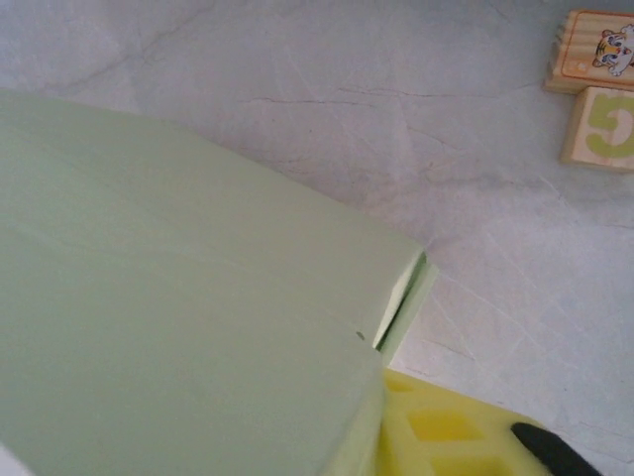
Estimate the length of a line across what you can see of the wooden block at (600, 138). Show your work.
Real size ≈ 3.1 cm
Edge pixels: (596, 166), (608, 90)
Size in the image = √((608 − 596)² + (166 − 90)²) = 77 px
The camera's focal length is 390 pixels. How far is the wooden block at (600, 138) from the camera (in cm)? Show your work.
Distance = focal length × real size / size in the image = 390 × 3.1 / 77 = 15.7 cm
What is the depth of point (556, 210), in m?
0.175
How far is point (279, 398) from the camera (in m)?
0.070
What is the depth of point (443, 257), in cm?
18.8
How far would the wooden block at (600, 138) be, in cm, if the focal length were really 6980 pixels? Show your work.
Distance = focal length × real size / size in the image = 6980 × 3.1 / 77 = 281.0 cm
